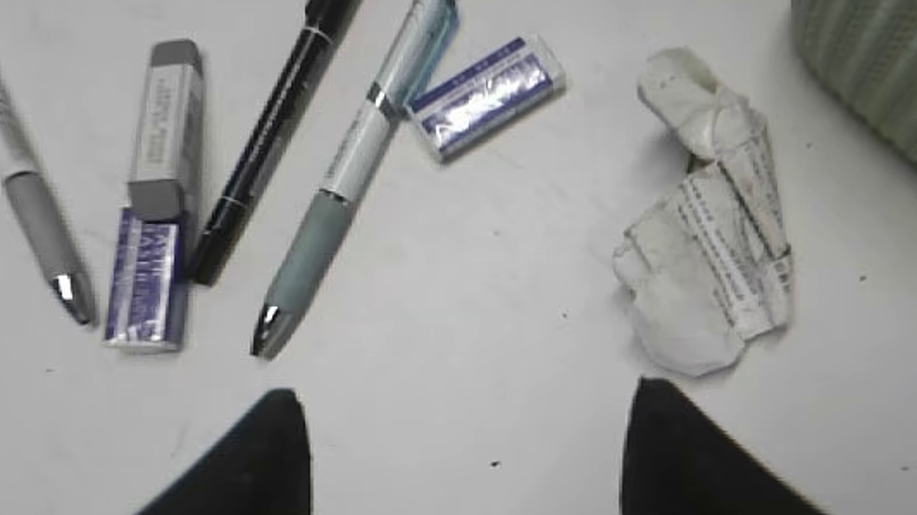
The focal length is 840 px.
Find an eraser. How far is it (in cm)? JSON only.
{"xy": [514, 78], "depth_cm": 26.5}
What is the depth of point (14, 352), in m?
0.266
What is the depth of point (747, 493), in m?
0.089
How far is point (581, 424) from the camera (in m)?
0.244
